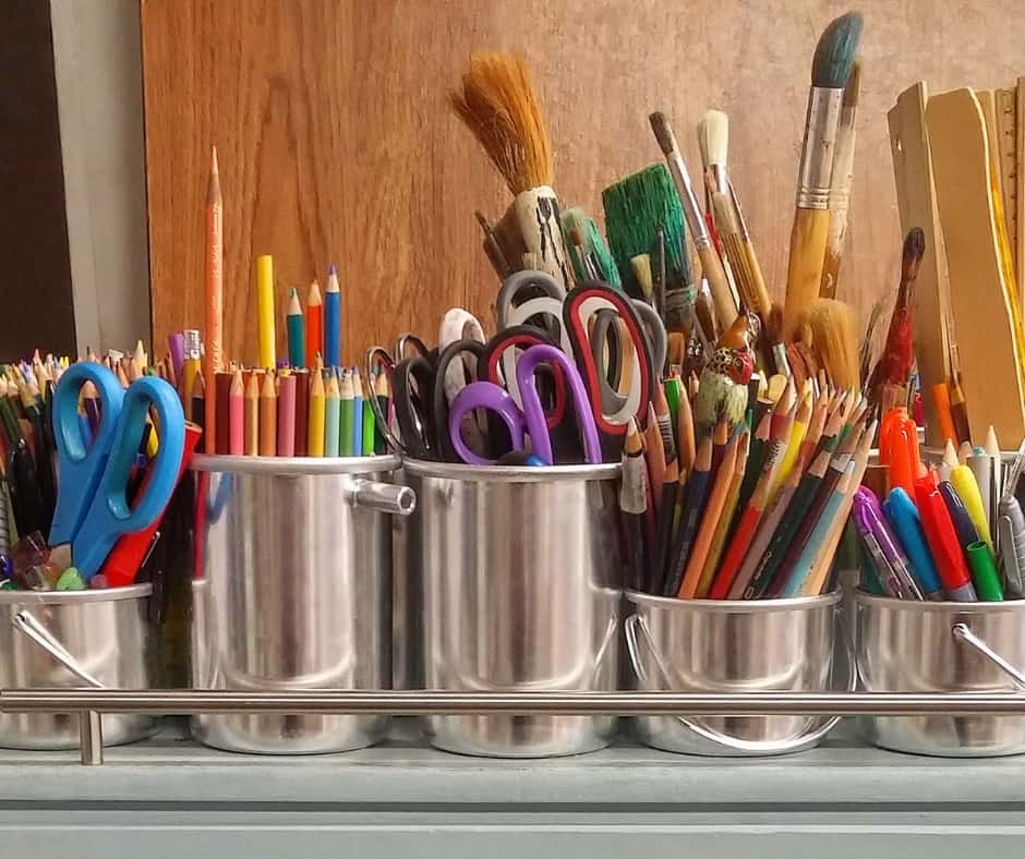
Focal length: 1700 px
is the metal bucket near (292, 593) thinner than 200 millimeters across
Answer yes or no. yes
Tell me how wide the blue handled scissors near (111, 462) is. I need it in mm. 60 millimeters
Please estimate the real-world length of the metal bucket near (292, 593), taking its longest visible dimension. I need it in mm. 148 millimeters
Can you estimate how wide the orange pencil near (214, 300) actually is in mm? 8 millimeters
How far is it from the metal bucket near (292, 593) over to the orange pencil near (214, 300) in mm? 155 millimeters
